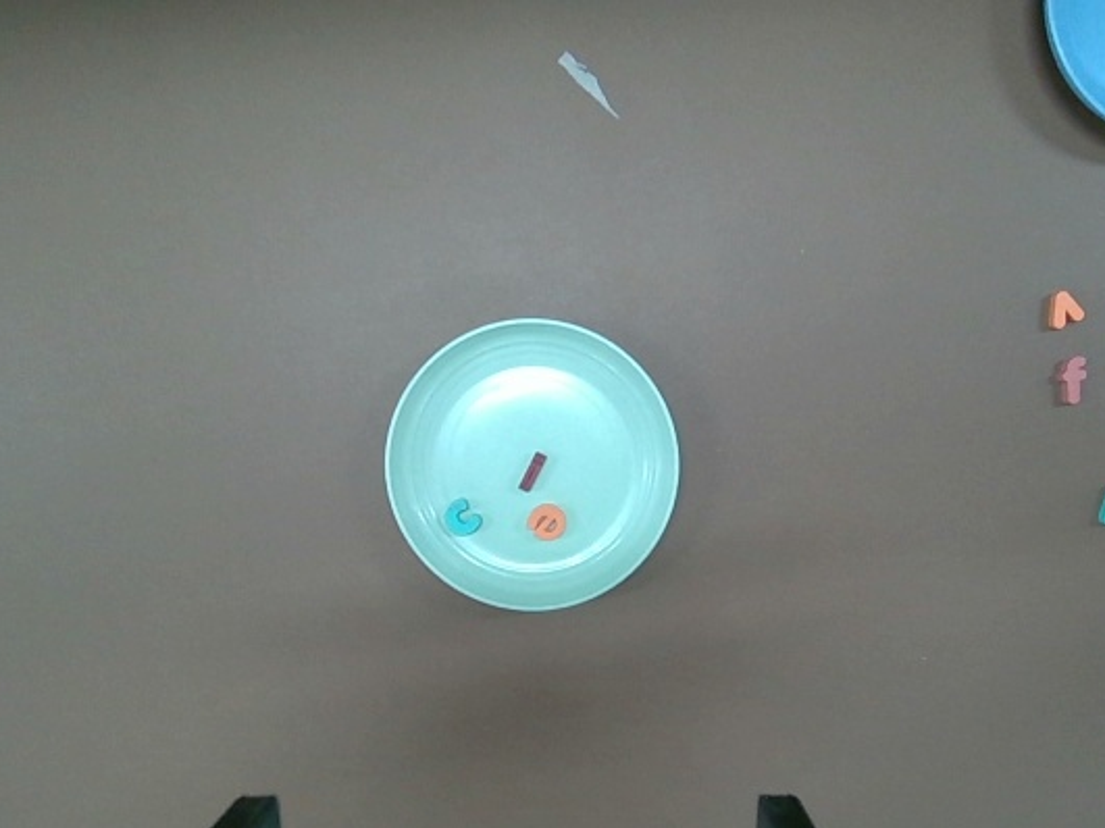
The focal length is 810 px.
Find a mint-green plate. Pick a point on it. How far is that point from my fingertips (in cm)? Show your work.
Where the fingertips would meet: at (521, 813), depth ≈ 16.4 cm
Mint-green plate: at (521, 390), depth ≈ 55.6 cm
Forward = object depth - fingertip depth = 55.6 - 16.4 = 39.2 cm
Right of the fingertips ≈ -2.5 cm
Down from the fingertips ≈ -14.4 cm
Total distance = sqrt(forward^2 + right^2 + down^2) = sqrt(39.2^2 + (-2.5)^2 + (-14.4)^2) = 41.8 cm
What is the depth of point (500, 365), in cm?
55.1
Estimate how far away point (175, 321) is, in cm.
54.6
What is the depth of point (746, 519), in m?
0.579
